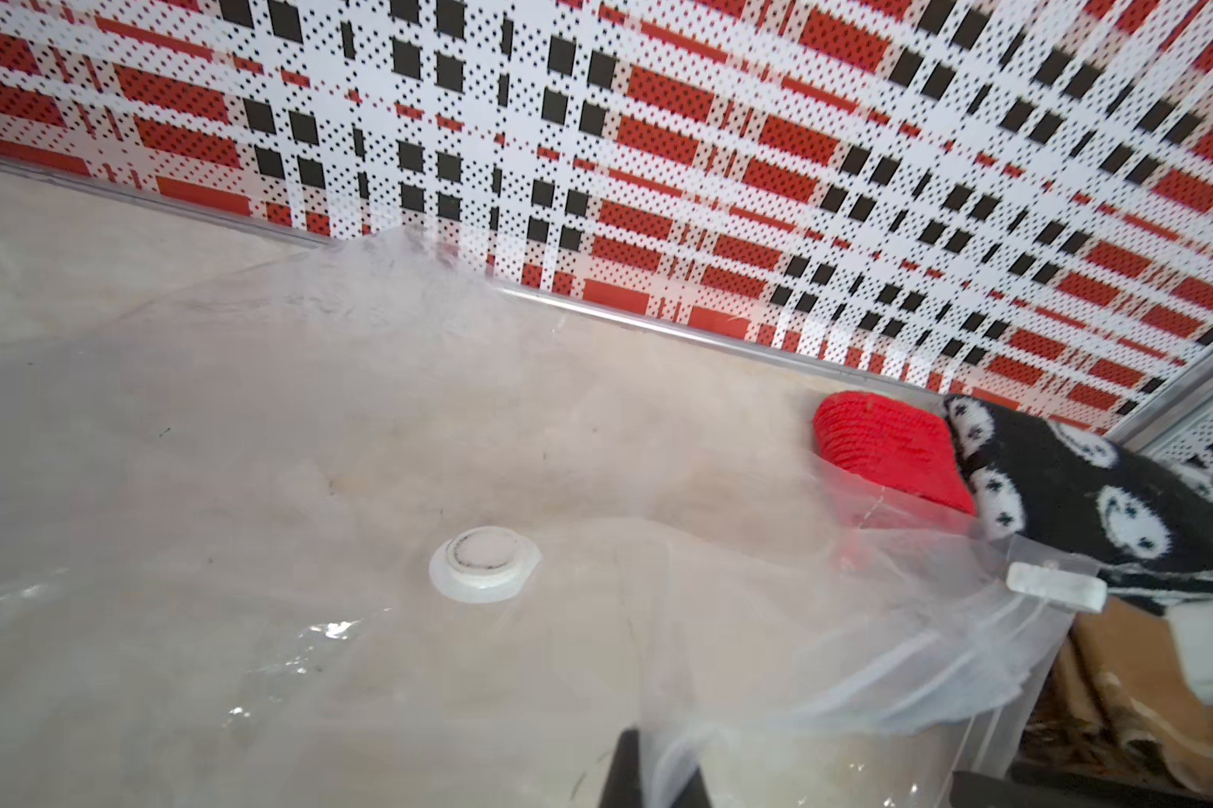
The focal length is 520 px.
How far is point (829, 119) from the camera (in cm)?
43.5
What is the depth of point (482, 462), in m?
0.35
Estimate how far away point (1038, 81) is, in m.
0.42
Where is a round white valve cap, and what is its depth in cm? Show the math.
Position in the image: (483, 564)
Endpoints: (429, 565), (536, 565)
Span in pixels = 536 - 429 = 107 px
Real span: about 6.0 cm
Depth = focal length * real span / span in pixels = 520 * 6.0 / 107 = 29.2 cm
